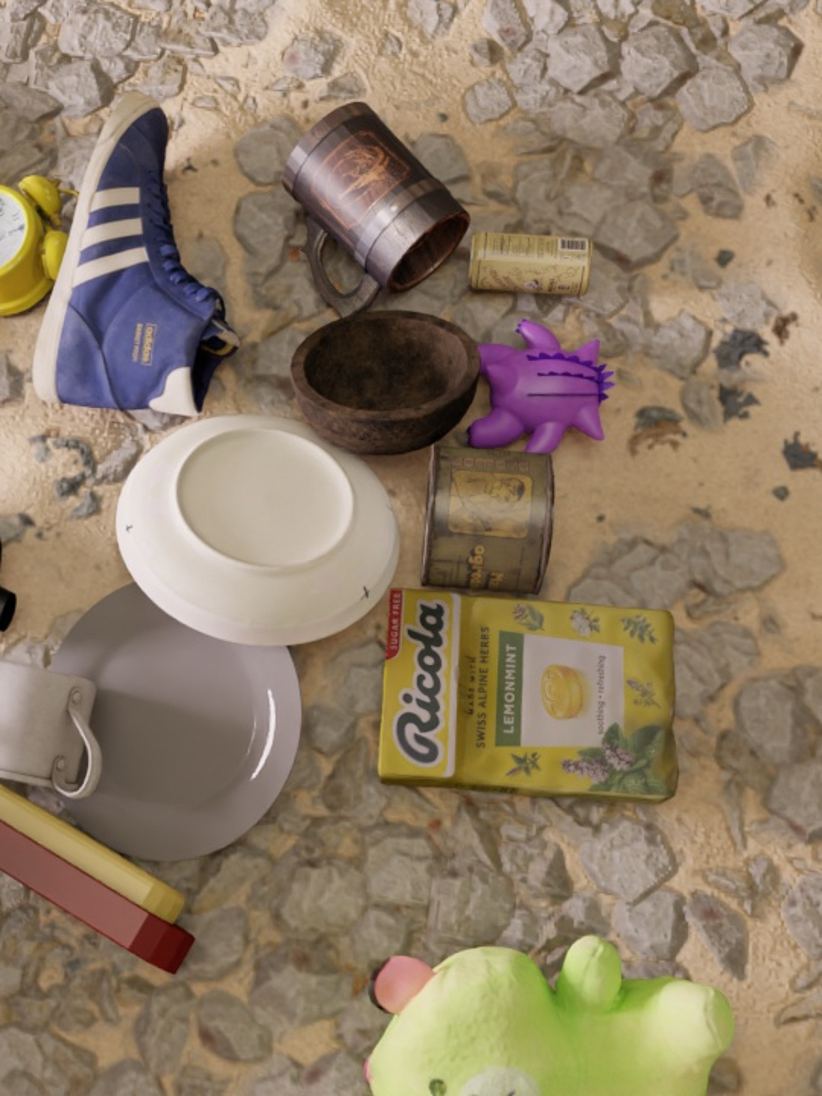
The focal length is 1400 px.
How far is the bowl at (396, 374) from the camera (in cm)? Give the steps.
Opposite edges: (290, 377), (479, 377)
Real span ≈ 12.4 cm
Apparent span = 479 - 290 = 189 px
Distance = focal length * real span / apparent span = 1400 * 12.4 / 189 = 91.9 cm
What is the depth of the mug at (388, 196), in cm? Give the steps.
Opposite edges: (300, 139), (429, 276)
Real span ≈ 12.9 cm
Apparent span = sqrt((429 - 300)^2 + (276 - 139)^2) = 188 px
Distance = focal length * real span / apparent span = 1400 * 12.9 / 188 = 96.1 cm
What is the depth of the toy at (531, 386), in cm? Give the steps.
Opposite edges: (482, 373), (614, 373)
Real span ≈ 8.6 cm
Apparent span = 614 - 482 = 132 px
Distance = focal length * real span / apparent span = 1400 * 8.6 / 132 = 91.2 cm
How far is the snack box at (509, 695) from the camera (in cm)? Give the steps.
Opposite edges: (382, 684), (674, 708)
Real span ≈ 18.0 cm
Apparent span = sqrt((674 - 382)^2 + (708 - 684)^2) = 293 px
Distance = focal length * real span / apparent span = 1400 * 18.0 / 293 = 86.0 cm
